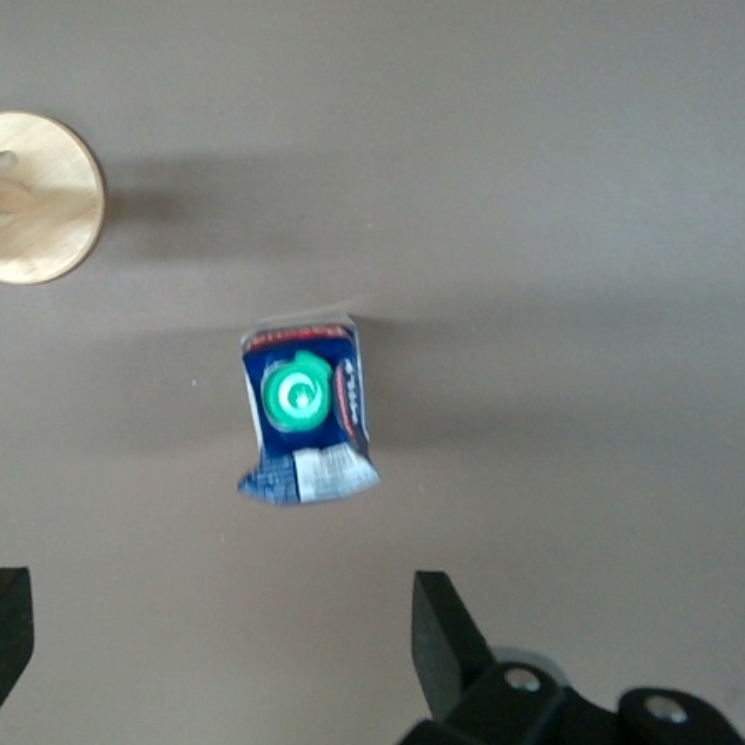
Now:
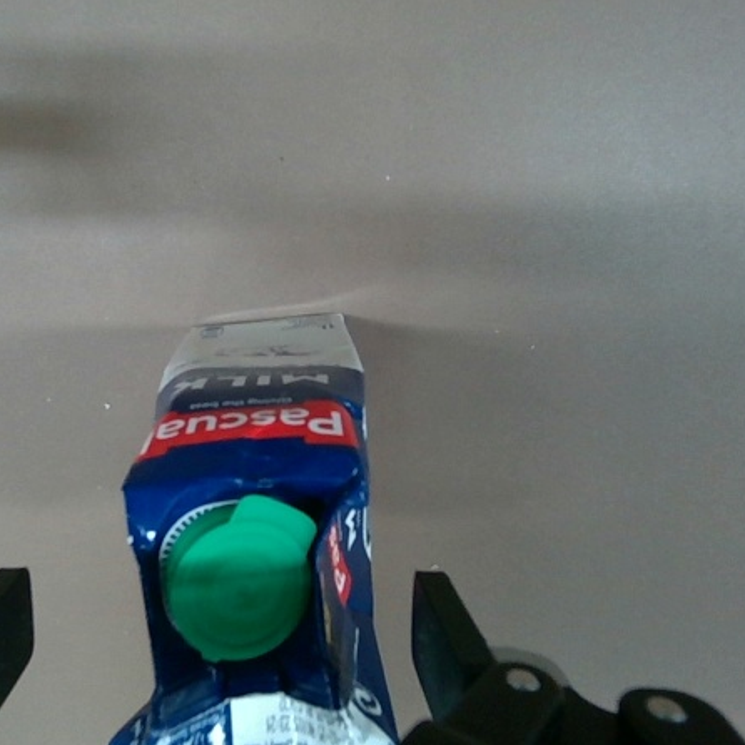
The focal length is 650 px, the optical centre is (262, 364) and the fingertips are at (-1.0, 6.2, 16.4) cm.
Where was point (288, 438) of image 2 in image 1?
[317, 337]
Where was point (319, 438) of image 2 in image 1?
[332, 336]
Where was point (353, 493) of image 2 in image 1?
[348, 356]
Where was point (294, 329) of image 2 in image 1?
[316, 320]
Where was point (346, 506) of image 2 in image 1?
[346, 361]
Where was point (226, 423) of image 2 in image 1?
[286, 334]
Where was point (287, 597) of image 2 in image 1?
[321, 398]
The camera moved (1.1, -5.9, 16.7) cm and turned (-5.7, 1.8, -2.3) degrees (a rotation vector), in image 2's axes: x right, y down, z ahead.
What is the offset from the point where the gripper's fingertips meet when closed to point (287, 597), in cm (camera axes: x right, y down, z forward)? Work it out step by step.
Match in image 1: (321, 398)
Lens distortion: small
Corrected for the turn = (321, 398) rotated by (5.7, -1.8, 2.3) degrees = (300, 335)
Shift in y = 335 - 597 = -262 px
Pixels from centre = 335 - 364 = -29 px
Depth = (focal length · move down - pixels from centre · move ahead) / shift = (650 · (-5.9) - (-29) · 16.7) / (-262) = (-3835 - (-484.3)) / (-262) = -3350.7 / (-262) = 12.8 cm
Right of the camera = (x - centre x) · depth / focal length = (287 - 262) · 12.8 / 650 = 0.5 cm
Down from the camera = (y - centre y) · depth / focal length = (597 - 364) · 12.8 / 650 = 4.6 cm
From the fingertips = (right, down, depth) - fingertips = (0.5, 4.6, 12.8) - (-1.0, 6.2, 16.4) = (1.5, -1.6, -3.6) cm
Is that point where the fingertips would close? no
